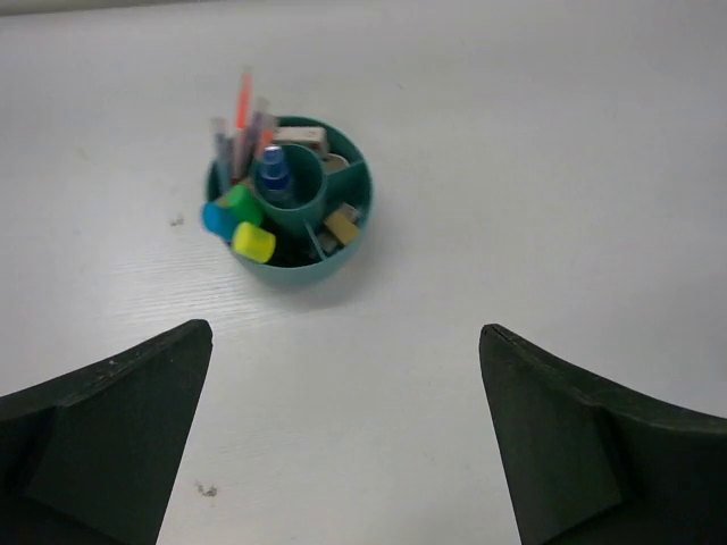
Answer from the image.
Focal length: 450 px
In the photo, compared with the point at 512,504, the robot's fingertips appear higher.
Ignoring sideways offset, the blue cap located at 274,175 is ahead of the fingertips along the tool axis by 203 mm.
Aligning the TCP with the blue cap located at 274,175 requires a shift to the left.
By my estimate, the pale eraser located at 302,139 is 408 mm from the camera.
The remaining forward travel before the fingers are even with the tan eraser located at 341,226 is 231 mm.
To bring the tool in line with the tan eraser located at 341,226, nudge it left.
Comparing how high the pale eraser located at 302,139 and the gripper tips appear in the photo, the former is higher.
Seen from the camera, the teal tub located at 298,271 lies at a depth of 392 mm.
